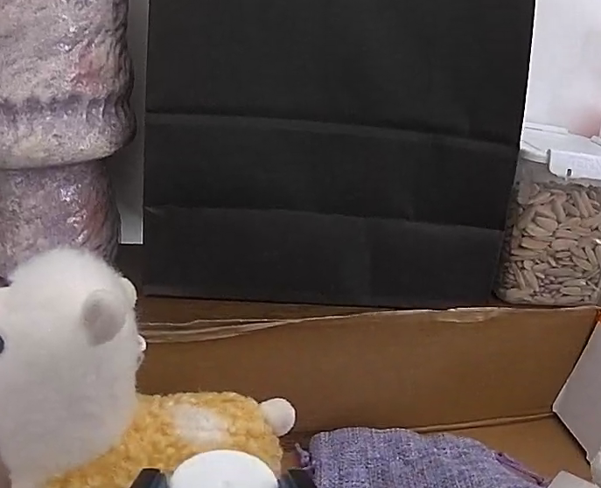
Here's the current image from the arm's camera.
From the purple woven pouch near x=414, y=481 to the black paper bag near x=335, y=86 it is 10.2 in.
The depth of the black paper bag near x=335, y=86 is 16.5 in.
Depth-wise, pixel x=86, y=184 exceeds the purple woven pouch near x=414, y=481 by 7.4 in.
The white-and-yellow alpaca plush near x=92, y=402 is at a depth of 7.8 in.
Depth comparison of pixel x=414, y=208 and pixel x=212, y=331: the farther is pixel x=414, y=208.
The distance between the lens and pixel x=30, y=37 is 14.8 in.
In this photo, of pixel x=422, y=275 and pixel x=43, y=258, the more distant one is pixel x=422, y=275.
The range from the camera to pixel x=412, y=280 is 18.3 in.
